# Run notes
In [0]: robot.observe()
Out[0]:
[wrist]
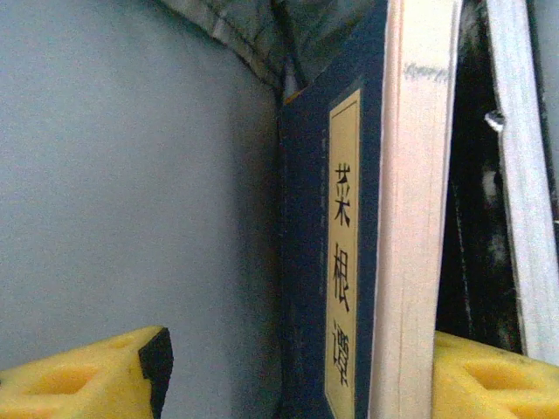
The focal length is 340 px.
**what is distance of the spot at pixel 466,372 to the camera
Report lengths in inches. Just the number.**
2.6

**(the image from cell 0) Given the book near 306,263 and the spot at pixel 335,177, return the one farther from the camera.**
book near 306,263

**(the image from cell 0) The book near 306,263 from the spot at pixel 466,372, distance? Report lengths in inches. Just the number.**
2.9

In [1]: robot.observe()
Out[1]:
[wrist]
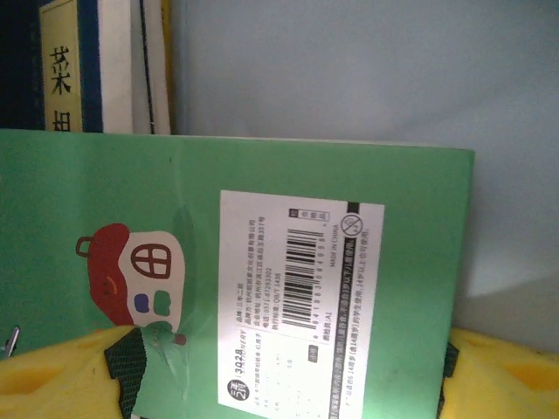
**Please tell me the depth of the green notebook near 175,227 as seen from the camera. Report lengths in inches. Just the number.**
3.7

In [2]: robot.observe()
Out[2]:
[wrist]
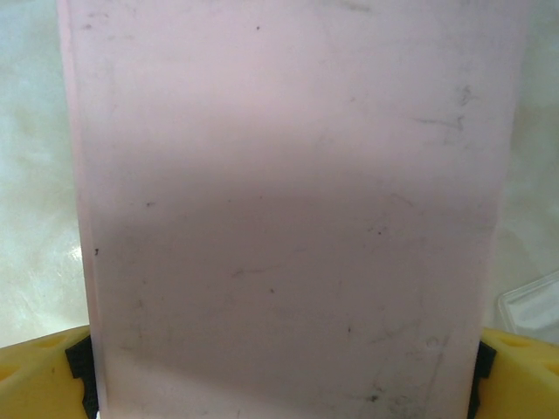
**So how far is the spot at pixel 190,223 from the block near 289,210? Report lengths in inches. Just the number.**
0.8

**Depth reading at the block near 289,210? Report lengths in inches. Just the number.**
2.6

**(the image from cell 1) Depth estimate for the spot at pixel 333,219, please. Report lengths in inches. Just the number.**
3.1

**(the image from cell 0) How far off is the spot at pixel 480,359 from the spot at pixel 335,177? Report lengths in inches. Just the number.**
2.1

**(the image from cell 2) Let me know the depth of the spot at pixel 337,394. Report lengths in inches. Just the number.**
2.9

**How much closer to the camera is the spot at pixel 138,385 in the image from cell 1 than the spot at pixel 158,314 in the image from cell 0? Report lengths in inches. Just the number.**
2.3

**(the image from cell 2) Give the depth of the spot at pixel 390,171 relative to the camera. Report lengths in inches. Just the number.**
2.6

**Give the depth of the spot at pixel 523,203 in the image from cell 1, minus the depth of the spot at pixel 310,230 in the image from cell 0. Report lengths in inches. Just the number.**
-1.7

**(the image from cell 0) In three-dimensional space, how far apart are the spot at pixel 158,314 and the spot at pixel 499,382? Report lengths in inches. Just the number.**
5.0

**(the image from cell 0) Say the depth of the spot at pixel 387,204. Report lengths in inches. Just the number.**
2.6

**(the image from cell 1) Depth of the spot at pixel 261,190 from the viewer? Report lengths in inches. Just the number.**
3.3

